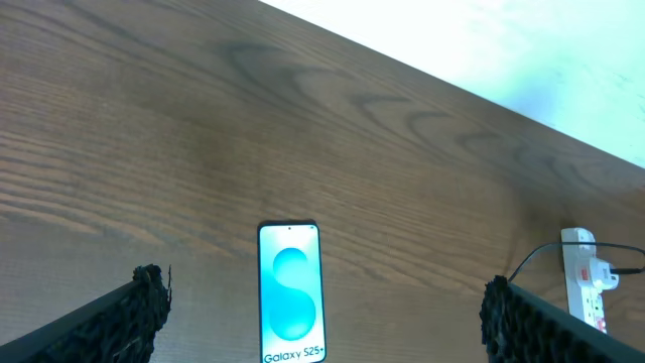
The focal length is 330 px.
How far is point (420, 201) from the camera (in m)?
0.487
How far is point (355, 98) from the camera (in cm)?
48.3
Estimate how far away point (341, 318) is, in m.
0.398
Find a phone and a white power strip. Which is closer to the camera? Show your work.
Phone: pixel (289, 268), depth ≈ 37.9 cm
White power strip: pixel (586, 308), depth ≈ 53.9 cm
Comparison: 37.9 < 53.9
Answer: phone
